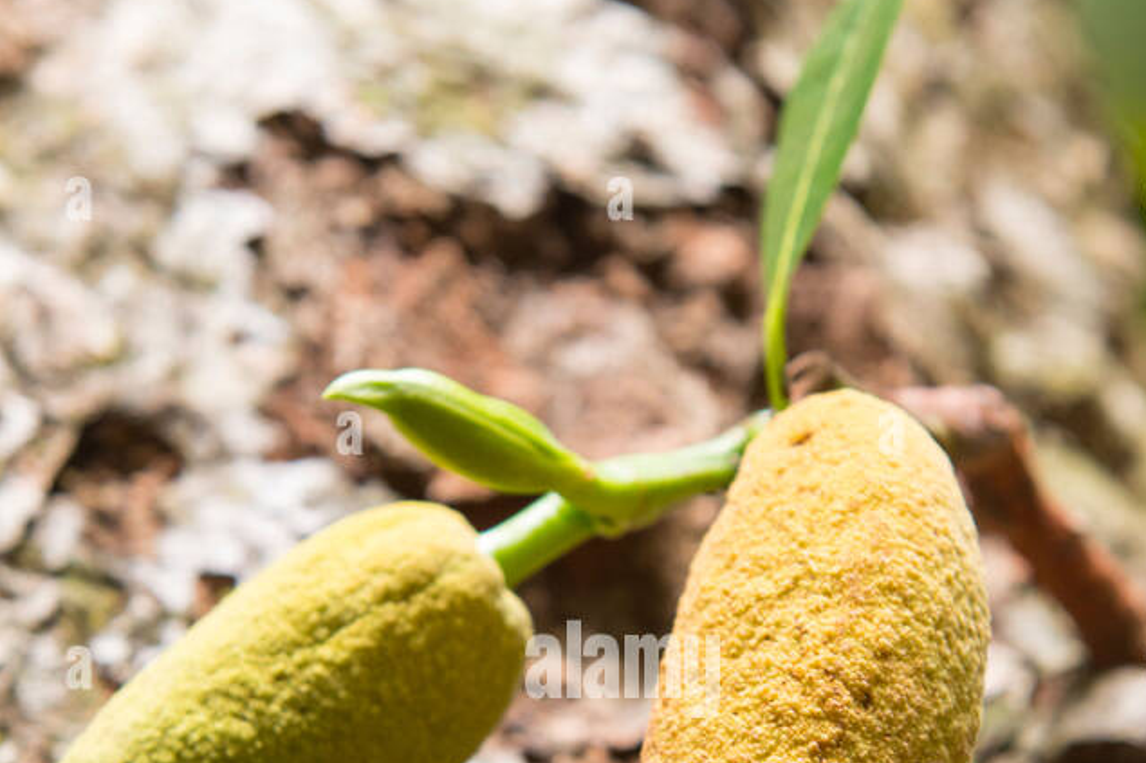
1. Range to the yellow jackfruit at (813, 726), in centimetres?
Around 19.1 cm.
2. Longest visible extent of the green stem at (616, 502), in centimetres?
I'd guess 2.8 cm.
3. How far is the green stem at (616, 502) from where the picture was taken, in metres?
Close to 0.225 m.
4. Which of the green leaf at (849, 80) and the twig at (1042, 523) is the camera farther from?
I think the twig.
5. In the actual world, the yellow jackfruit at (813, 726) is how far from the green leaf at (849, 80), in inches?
Just about 2.8 in.
